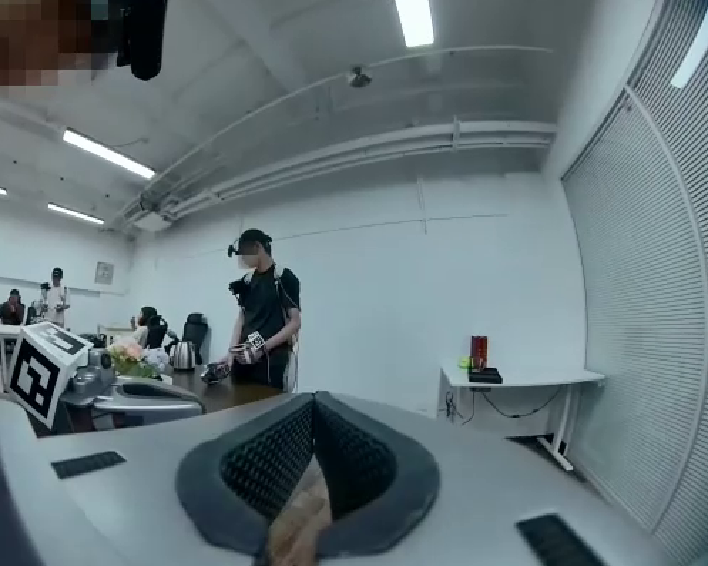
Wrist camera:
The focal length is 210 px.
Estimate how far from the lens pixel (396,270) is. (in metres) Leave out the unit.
2.10
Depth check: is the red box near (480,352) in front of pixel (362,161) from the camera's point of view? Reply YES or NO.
YES.
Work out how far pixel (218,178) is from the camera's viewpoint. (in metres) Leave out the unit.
2.65
